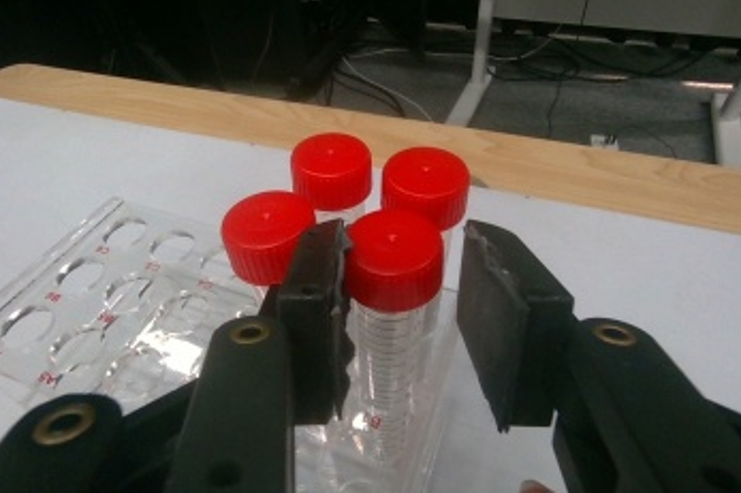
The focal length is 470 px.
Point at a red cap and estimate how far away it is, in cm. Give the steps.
Location: (265, 223)
Edge pixels: (239, 274), (284, 192)
Size in the image = √((284 − 239)² + (274 − 192)²) = 94 px
Real size ≈ 1.8 cm
Distance = focal length × real size ÷ size in the image = 470 × 1.8 ÷ 94 = 9.0 cm
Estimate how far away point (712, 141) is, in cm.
134.1
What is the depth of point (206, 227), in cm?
18.6
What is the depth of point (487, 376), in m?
0.084
